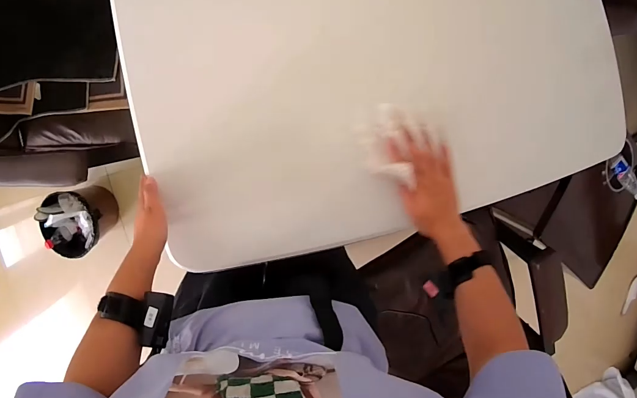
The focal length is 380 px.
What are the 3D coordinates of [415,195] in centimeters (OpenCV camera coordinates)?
(14.7, -0.3, 55.6)

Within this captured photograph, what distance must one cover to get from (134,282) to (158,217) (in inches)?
3.69

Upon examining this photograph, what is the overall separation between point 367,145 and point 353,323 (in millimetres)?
258

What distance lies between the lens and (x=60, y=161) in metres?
0.602

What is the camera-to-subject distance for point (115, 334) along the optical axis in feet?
1.187

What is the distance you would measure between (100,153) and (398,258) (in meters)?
0.805

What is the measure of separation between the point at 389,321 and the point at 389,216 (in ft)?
1.413

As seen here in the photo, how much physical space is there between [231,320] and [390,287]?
60.6cm

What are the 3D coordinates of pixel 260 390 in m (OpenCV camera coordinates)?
(-0.037, 0.145, 0.253)

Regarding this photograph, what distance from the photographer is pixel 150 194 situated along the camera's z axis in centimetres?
47.0

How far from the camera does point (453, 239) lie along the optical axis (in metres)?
0.520

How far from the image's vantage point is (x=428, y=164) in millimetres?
565

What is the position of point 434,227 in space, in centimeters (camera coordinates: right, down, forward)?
(17.3, 4.5, 54.0)

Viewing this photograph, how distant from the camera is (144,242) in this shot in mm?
437

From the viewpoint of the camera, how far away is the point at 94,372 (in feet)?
1.101

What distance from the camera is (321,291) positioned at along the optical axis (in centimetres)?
51.0

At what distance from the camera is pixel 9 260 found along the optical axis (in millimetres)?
3369
